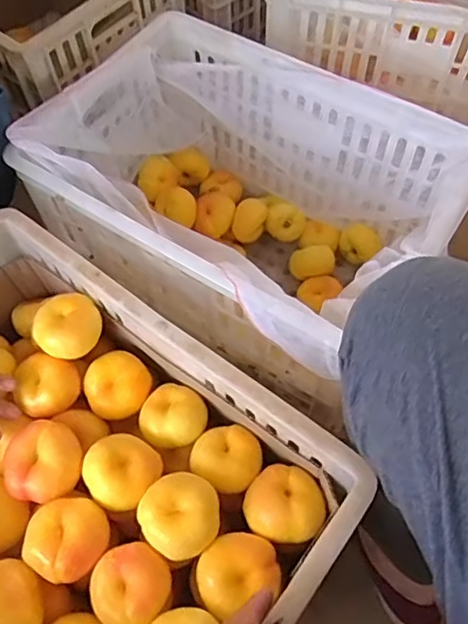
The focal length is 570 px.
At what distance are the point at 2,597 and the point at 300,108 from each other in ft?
2.206

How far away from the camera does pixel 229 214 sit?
2.942 ft

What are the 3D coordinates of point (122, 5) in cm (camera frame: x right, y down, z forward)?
(-17.1, -47.0, 86.2)

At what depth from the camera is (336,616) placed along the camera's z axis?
2.312 feet

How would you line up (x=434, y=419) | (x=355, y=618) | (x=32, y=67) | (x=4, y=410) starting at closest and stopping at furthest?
(x=434, y=419) → (x=4, y=410) → (x=355, y=618) → (x=32, y=67)

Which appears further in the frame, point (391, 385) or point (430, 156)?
point (430, 156)

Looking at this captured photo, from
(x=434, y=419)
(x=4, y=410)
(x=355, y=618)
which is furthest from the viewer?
(x=355, y=618)

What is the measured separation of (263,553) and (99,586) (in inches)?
5.92

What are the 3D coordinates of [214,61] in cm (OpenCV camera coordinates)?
(-2.7, -35.6, 79.9)

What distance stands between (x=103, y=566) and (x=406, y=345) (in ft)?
1.139

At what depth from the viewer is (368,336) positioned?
39.5cm

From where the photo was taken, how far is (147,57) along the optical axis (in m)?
0.804

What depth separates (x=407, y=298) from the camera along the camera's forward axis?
38.0 centimetres

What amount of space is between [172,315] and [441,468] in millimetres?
465

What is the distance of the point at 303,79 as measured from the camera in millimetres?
750

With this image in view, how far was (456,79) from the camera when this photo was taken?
35.24 inches

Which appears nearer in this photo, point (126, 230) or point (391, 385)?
point (391, 385)

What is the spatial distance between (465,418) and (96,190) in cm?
50.0

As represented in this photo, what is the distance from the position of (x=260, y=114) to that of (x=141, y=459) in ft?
1.734

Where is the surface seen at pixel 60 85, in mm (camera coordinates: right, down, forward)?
(-263, -344, 854)

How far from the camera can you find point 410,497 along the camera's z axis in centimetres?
40.4

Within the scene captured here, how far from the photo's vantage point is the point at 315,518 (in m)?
0.538

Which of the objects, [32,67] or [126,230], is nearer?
[126,230]
